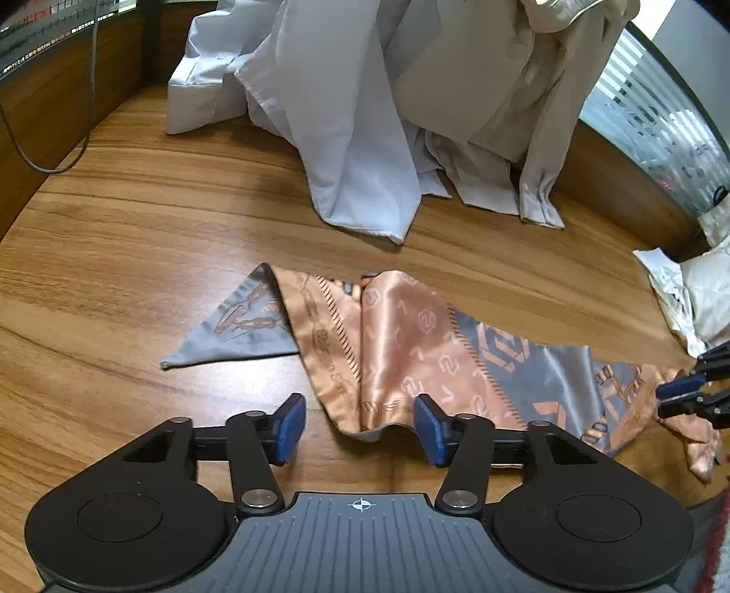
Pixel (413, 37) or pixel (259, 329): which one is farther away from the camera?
Pixel (413, 37)
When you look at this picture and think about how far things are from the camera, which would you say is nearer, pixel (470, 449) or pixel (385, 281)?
Pixel (470, 449)
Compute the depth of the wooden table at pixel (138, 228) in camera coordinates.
21.9 cm
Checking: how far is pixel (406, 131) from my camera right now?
34.1 cm
